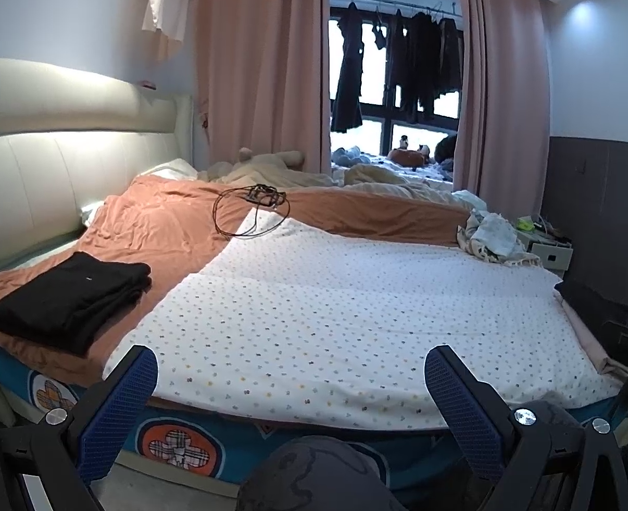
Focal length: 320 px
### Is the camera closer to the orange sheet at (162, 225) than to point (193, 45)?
Yes

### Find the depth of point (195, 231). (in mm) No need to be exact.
About 1041 mm.

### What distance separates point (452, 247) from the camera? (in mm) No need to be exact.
Estimated at 1206 mm.

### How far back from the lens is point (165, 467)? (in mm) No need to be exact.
460 mm from the camera.

